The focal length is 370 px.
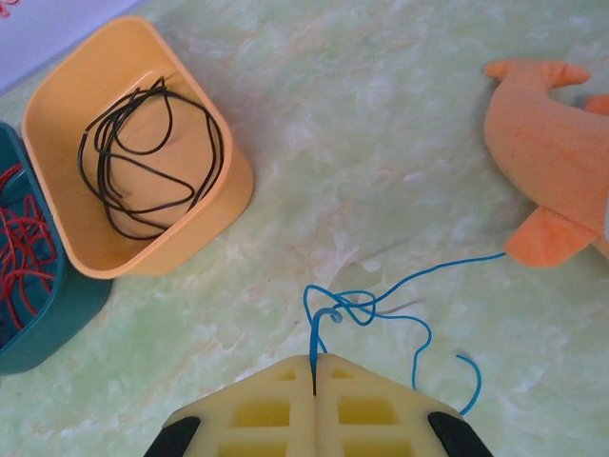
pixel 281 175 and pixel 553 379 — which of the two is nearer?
pixel 553 379

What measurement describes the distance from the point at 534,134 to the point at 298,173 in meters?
0.18

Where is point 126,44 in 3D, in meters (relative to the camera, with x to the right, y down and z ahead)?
(-0.183, -0.187, 0.371)

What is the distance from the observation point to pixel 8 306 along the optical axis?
14.87 inches

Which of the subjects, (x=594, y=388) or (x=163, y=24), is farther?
(x=163, y=24)

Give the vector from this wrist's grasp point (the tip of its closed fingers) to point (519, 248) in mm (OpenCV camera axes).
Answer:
(128, -25, 133)

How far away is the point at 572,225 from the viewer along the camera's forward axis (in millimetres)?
207

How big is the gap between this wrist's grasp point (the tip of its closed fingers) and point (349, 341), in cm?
18.6

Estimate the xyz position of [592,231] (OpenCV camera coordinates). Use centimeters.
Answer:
(15.7, 0.1, 20.2)

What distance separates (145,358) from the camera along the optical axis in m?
0.32

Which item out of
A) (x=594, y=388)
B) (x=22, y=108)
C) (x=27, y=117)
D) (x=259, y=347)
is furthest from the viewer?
(x=22, y=108)

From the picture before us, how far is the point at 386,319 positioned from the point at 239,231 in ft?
0.47

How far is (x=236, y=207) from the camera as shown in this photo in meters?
0.31

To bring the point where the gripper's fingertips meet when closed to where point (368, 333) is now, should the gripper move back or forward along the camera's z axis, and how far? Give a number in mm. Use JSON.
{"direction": "forward", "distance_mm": 175}

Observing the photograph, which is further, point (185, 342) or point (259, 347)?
point (185, 342)

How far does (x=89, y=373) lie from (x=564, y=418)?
0.37 meters

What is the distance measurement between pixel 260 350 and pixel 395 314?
4.26 inches

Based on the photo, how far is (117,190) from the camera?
37.7 centimetres

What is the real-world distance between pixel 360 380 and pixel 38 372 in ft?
1.31

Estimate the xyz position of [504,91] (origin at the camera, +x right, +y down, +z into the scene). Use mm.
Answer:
(138, -96, 256)

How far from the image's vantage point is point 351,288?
0.28 metres

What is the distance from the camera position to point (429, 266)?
0.878ft

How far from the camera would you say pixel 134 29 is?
355 mm

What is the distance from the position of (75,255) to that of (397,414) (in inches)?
11.72

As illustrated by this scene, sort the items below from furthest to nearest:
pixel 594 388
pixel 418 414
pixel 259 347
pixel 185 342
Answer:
pixel 185 342, pixel 259 347, pixel 594 388, pixel 418 414

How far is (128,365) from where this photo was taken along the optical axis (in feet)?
1.06

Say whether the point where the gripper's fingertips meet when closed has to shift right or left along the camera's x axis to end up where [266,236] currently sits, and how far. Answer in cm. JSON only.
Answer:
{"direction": "left", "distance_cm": 3.6}
